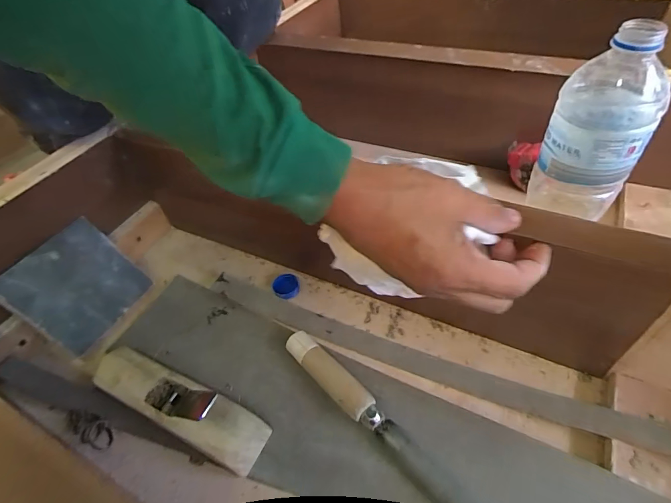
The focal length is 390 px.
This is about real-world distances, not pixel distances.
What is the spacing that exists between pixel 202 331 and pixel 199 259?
0.111 meters

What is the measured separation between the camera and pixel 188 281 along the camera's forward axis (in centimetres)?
47.6

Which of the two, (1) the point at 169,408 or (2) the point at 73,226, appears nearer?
(1) the point at 169,408

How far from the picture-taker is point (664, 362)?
31.8cm

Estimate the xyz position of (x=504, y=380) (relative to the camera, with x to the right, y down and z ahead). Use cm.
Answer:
(16.2, 12.4, 37.1)

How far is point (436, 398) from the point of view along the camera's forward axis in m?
0.364

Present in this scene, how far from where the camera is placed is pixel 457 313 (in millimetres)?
422

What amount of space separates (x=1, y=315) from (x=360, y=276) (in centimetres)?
39.9

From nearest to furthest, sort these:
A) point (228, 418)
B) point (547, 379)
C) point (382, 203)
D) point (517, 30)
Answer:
point (382, 203) < point (228, 418) < point (547, 379) < point (517, 30)

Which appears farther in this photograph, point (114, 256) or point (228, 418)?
point (114, 256)

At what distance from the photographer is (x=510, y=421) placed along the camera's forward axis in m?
0.350

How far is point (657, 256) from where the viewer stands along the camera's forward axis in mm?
271

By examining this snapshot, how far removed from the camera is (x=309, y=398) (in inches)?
14.43

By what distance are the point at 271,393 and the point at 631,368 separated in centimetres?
32.3

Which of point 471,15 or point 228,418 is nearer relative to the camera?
point 228,418

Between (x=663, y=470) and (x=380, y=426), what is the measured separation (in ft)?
0.711

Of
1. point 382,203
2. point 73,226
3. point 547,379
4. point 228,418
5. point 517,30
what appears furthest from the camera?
point 517,30

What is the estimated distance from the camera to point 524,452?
1.032ft

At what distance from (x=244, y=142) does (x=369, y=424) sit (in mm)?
251

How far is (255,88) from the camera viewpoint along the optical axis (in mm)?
248

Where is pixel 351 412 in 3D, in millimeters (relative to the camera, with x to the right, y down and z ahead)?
(14, 142, 340)

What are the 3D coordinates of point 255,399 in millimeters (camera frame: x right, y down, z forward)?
(-77, 143, 372)

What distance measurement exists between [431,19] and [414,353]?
2.119 feet
